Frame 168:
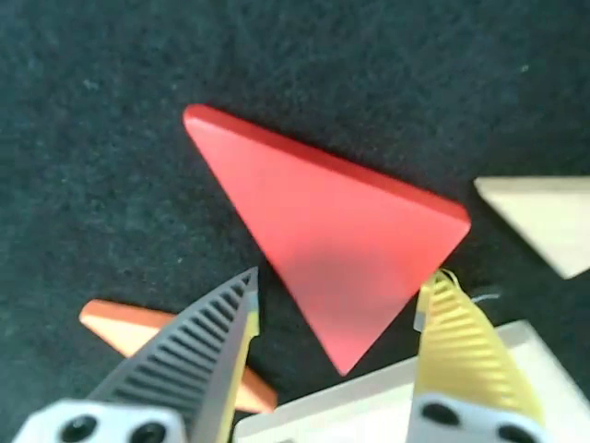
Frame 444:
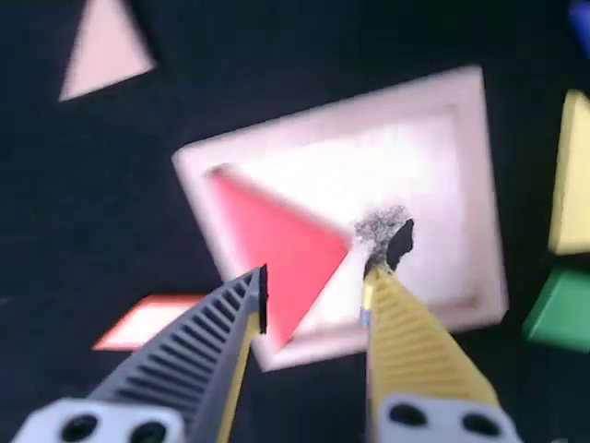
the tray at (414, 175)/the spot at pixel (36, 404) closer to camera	the tray at (414, 175)
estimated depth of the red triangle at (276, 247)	17.7 cm
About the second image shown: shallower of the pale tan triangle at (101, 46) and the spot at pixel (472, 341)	the pale tan triangle at (101, 46)
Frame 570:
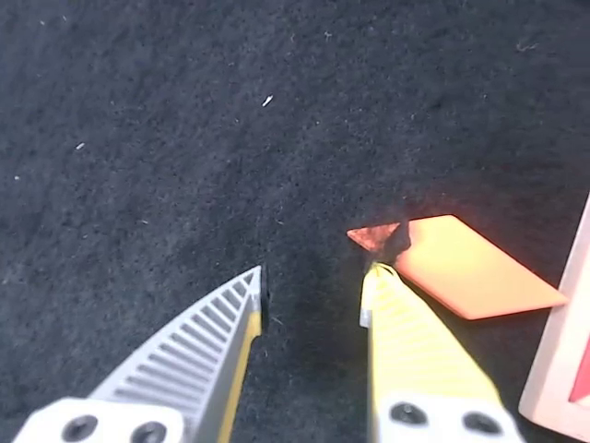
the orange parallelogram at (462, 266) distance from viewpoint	14.0 cm
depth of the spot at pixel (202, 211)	14.3 cm
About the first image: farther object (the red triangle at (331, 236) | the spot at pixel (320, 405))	the spot at pixel (320, 405)
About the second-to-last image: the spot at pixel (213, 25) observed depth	14.6 cm
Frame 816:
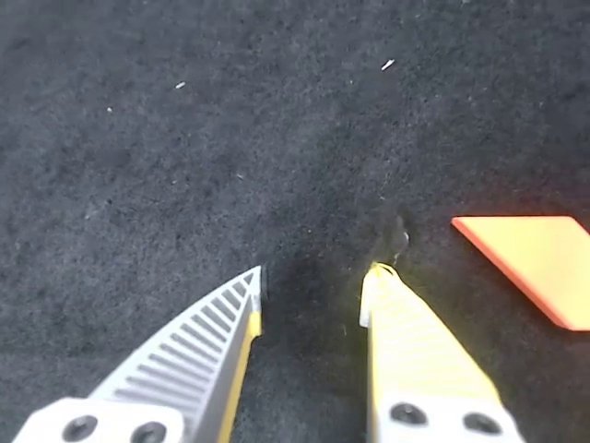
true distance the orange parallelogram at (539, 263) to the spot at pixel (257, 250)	8.8 cm
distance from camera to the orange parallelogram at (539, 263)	13.0 cm
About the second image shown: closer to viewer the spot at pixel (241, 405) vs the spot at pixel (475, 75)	the spot at pixel (475, 75)
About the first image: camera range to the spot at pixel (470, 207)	10.0 cm
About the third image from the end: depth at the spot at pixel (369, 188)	17.1 cm
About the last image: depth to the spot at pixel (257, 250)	13.5 cm
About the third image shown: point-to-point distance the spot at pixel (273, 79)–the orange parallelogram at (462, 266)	9.0 cm
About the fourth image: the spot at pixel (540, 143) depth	13.3 cm
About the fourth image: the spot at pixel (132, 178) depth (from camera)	13.5 cm
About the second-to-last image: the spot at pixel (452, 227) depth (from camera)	14.1 cm
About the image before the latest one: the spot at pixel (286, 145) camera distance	14.4 cm
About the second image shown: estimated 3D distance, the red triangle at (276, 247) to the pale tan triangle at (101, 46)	10.0 cm
